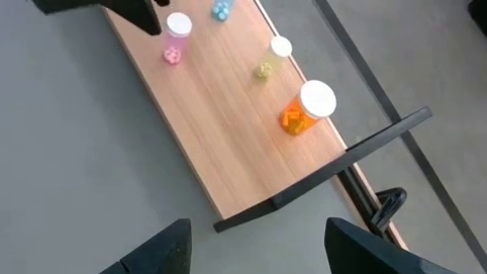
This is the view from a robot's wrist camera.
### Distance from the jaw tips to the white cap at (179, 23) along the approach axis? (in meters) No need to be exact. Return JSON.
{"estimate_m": 0.29}

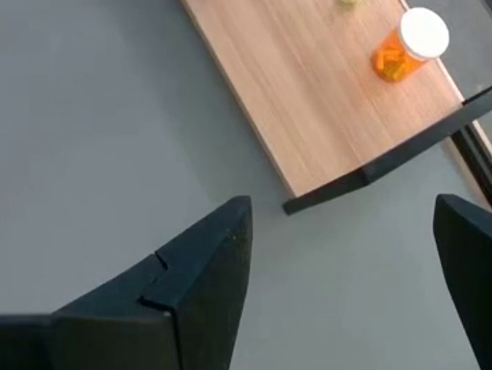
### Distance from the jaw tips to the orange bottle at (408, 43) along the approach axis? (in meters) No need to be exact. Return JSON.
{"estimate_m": 0.27}

